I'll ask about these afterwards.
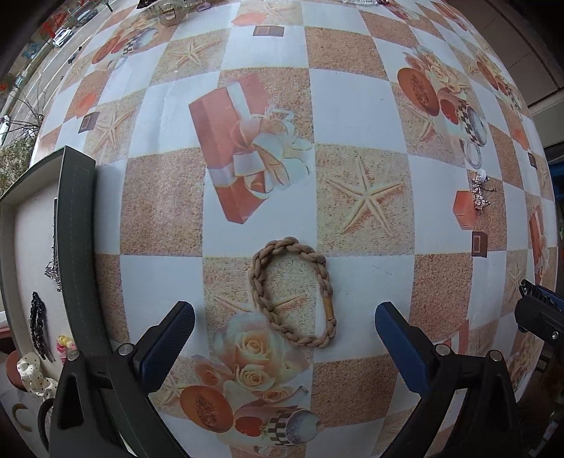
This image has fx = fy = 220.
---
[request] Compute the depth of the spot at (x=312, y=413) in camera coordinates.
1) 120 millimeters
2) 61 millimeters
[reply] 1
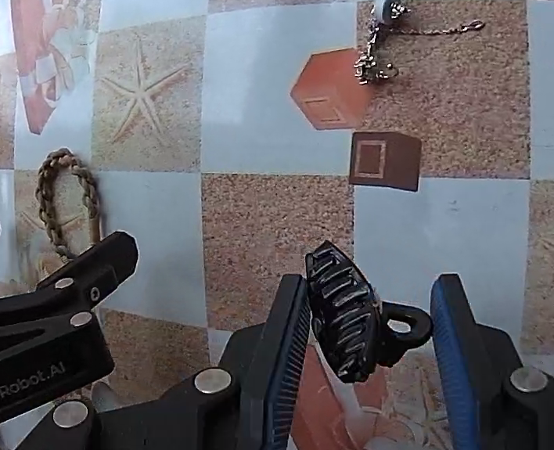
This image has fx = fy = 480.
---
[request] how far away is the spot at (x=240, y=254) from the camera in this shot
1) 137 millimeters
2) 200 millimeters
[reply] 2
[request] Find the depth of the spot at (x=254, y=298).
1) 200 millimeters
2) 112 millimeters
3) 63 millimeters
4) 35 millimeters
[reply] 1
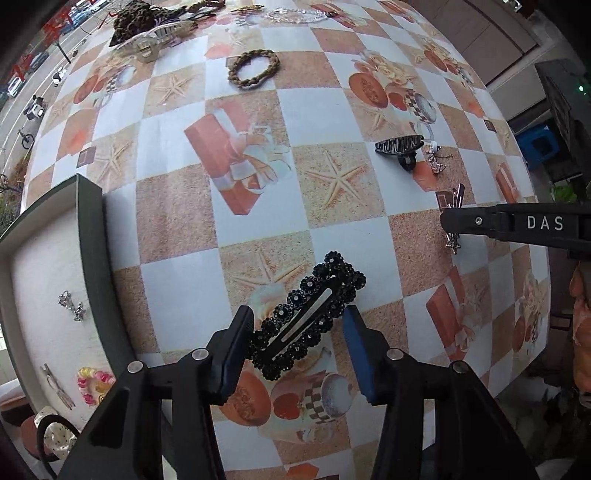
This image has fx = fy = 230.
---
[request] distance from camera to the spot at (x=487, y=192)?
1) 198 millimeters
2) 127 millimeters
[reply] 1
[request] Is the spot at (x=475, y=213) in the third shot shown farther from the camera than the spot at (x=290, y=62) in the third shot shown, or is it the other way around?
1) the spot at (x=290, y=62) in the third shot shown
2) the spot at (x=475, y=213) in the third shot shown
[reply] 1
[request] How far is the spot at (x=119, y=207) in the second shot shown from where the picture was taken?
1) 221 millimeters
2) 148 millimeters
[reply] 1
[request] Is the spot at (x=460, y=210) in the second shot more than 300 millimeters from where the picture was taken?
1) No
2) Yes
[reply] 1
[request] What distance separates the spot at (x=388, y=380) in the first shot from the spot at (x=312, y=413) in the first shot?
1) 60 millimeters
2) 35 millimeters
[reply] 1
